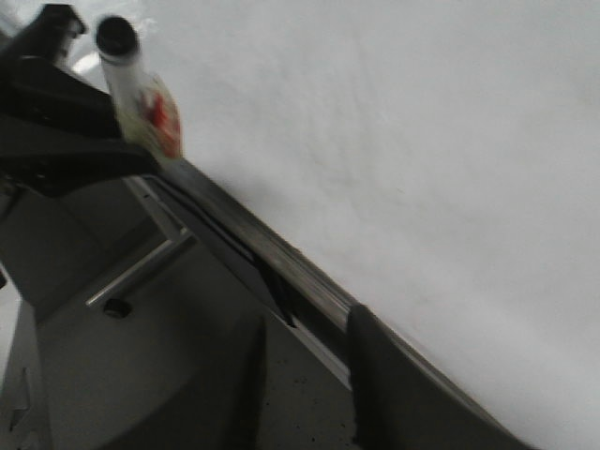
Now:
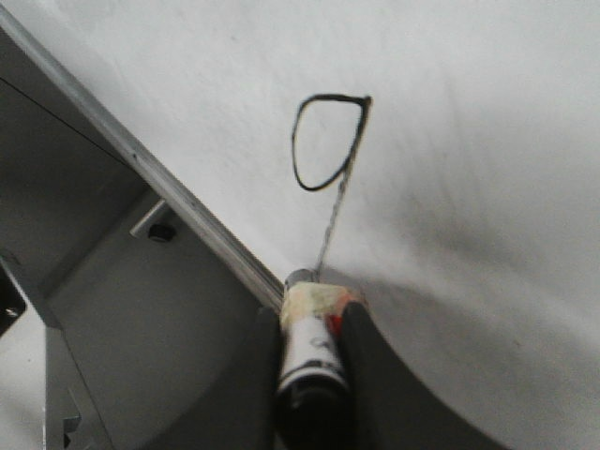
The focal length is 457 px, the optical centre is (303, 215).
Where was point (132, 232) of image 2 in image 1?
[88, 304]
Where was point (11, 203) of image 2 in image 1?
out of view
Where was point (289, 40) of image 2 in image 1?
[275, 25]
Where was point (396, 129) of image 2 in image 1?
[338, 69]
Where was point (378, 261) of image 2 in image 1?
[323, 165]
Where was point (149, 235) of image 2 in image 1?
[104, 309]
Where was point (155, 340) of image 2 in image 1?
[90, 421]
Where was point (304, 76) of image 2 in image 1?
[282, 46]
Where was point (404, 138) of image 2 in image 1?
[343, 73]
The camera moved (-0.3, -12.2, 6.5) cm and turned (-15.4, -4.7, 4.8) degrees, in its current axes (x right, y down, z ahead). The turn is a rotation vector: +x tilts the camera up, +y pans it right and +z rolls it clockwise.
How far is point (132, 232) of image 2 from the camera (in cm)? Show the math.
In image 1: (88, 304)
Lens distortion: small
With the camera's turn undone = (88, 304) rotated by (15.4, 4.7, -4.8) degrees = (139, 194)
Parallax in y = 194 - 232 = -38 px
Pixels from centre = 194 - 215 = -21 px
Depth = (focal length * move down - pixels from centre * move ahead) / parallax = (457 * (-12.2) - (-21) * 6.5) / (-38) = (-5575.4 - (-136.5)) / (-38) = -5438.9 / (-38) = 143.1 cm
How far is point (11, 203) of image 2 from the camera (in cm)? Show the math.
In image 1: out of view, so can't triangulate
Estimated depth: about 114.0 cm
